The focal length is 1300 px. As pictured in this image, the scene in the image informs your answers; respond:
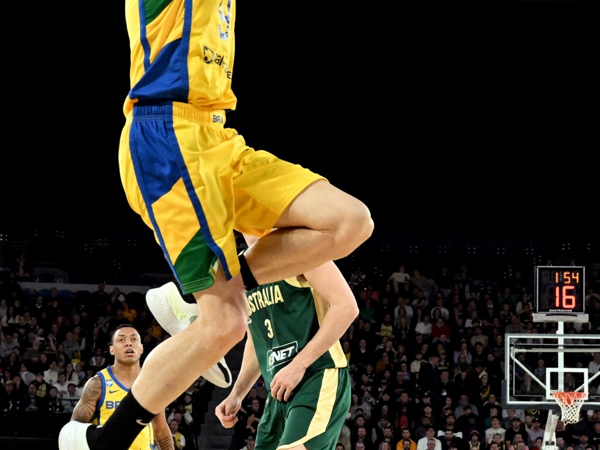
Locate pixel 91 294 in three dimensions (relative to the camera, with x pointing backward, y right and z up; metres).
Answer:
(-25.92, -4.15, -1.38)

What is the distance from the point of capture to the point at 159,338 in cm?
2504

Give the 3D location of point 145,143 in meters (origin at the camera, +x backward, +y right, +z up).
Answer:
(-4.33, -0.51, 0.27)

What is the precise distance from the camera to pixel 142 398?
4425 millimetres

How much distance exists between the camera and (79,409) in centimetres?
801

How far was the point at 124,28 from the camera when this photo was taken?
898 inches

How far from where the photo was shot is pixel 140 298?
85.0ft

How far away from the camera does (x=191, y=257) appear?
427 centimetres

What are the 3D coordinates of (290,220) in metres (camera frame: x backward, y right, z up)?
(-4.45, -0.03, 0.02)

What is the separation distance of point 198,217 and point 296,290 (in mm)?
1875

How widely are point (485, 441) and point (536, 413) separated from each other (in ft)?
5.62

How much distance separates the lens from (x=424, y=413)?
22141 mm

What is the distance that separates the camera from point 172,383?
4380 mm

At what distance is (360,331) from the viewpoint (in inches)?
984

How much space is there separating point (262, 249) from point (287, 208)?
0.20 meters
